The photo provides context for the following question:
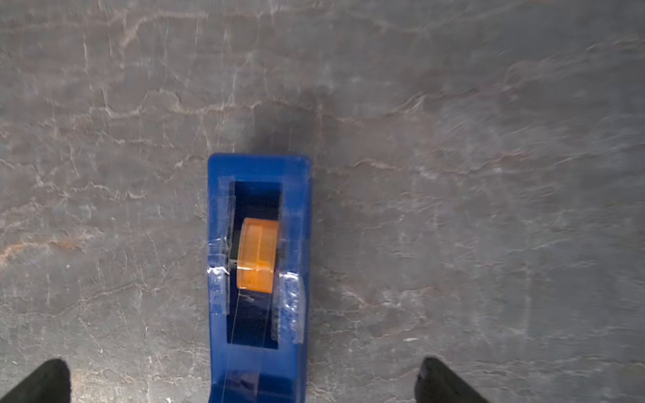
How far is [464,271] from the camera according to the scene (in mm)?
261

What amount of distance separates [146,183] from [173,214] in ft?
0.11

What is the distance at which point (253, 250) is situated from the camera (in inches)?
7.24

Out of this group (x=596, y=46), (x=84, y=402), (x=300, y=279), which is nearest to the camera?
(x=300, y=279)

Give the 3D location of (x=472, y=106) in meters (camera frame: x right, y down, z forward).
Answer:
(0.097, -0.061, 0.267)

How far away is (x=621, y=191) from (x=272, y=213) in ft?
0.73

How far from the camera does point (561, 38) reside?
272mm

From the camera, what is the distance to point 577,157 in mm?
269

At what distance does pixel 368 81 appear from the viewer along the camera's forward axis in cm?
26.5

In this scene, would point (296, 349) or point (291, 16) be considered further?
point (291, 16)

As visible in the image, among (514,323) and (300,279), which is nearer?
(300,279)

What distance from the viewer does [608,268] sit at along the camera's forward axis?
26.6 centimetres

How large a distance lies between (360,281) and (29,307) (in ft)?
0.85

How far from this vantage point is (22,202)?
247mm

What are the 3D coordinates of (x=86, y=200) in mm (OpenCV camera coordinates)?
(-190, 0, 250)

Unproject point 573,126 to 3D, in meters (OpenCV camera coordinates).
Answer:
(0.156, -0.047, 0.270)

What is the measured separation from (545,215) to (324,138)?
0.15 metres

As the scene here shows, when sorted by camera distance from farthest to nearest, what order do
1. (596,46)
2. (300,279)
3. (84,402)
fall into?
(596,46)
(84,402)
(300,279)

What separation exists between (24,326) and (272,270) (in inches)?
8.95

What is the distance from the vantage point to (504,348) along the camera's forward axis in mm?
260

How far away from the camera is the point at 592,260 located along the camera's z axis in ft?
0.87

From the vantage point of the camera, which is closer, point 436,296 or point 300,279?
point 300,279

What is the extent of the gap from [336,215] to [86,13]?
0.26 metres
